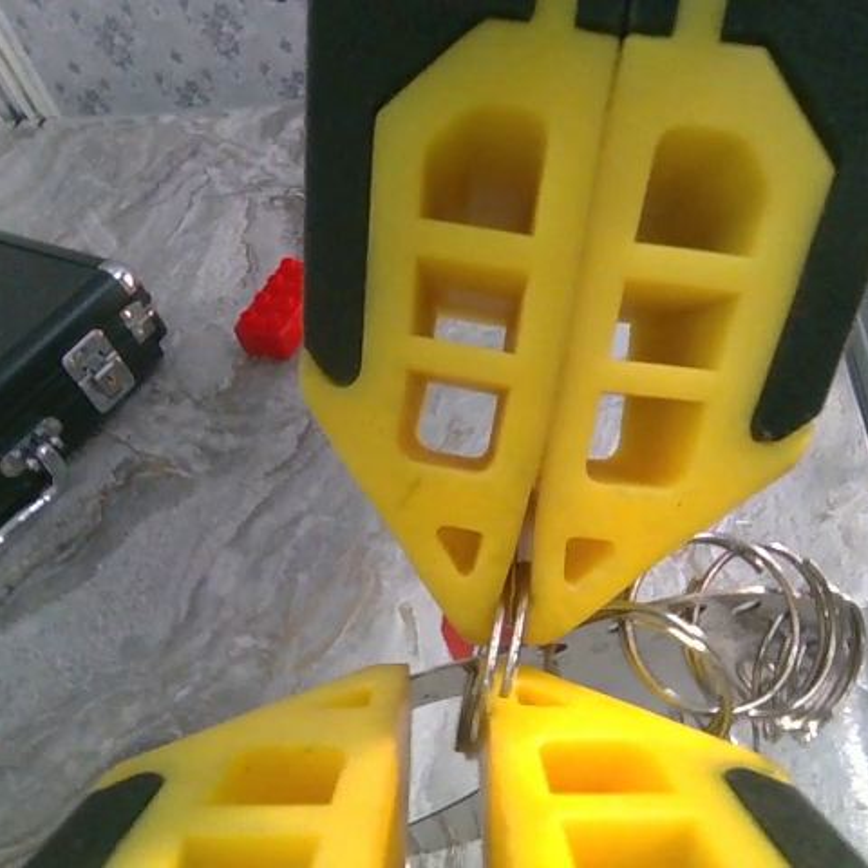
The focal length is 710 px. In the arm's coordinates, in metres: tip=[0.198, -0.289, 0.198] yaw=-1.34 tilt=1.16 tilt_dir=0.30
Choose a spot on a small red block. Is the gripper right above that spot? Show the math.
Small red block: pixel (270, 311)
Going straight down, the gripper lands: below the image
Error right in the image: about -0.120 m
Error up in the image: about 0.283 m
Image right, in the arm's axes = (cos(yaw), sin(yaw)) = (cos(-1.34), sin(-1.34)) = (0.229, -0.973)
Image up, in the arm's axes = (-sin(yaw), cos(yaw)) = (0.973, 0.229)
Move = error right * image right + error up * image up = -0.120 * (0.229, -0.973) + 0.283 * (0.973, 0.229) = (0.248, 0.182) m
New position = tip + move = (0.198, -0.289) + (0.248, 0.182) = (0.446, -0.107) m
Distance to move = sqrt(0.248^2 + 0.182^2) = 0.308 m
Lined up (within 0.02 m)? 0.308 >= 0.02, so no
